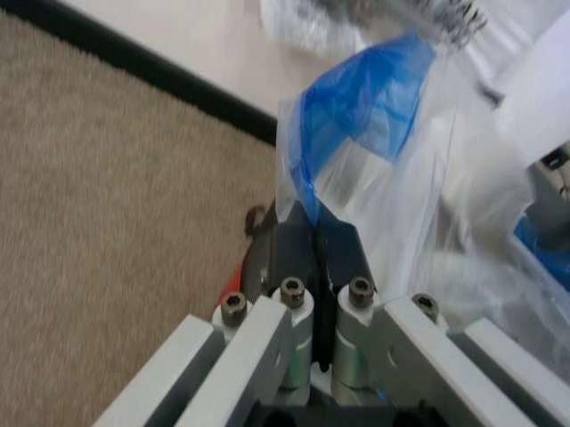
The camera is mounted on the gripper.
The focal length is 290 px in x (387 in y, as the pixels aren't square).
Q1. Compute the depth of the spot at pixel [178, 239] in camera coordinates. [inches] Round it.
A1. 16 in.

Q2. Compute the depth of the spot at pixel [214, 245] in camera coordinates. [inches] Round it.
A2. 17 in.

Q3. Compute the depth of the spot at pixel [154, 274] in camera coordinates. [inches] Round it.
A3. 15 in.

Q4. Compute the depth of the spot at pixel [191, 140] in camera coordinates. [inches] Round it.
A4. 19 in.

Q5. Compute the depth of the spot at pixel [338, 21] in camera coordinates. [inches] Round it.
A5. 14 in.

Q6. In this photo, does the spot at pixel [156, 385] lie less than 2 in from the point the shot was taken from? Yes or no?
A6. No.

